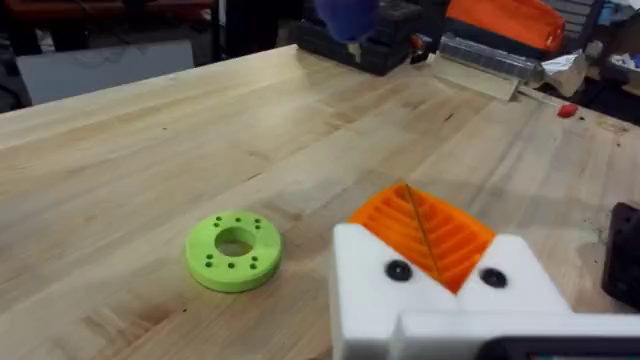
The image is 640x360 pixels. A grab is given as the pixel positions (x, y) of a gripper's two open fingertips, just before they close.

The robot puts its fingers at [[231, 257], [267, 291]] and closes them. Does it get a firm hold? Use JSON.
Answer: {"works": true}

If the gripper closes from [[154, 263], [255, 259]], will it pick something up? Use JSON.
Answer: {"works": false, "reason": "finger_hits_object"}

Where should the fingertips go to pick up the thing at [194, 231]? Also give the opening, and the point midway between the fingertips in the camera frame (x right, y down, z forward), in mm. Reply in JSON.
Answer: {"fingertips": [[236, 253], [290, 251]], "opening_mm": 53, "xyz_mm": [-52, 67, 355]}

